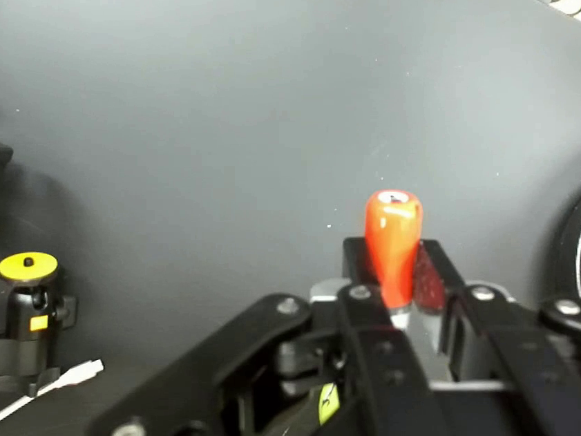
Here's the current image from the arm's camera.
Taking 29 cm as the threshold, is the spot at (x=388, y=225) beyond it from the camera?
No.
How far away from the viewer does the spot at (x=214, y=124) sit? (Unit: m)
0.369
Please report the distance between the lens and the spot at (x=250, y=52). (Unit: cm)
36.6
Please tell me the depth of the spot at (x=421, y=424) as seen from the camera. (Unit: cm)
7.5
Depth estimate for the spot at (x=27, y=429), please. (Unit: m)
0.381
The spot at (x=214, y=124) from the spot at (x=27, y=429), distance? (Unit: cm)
26.5
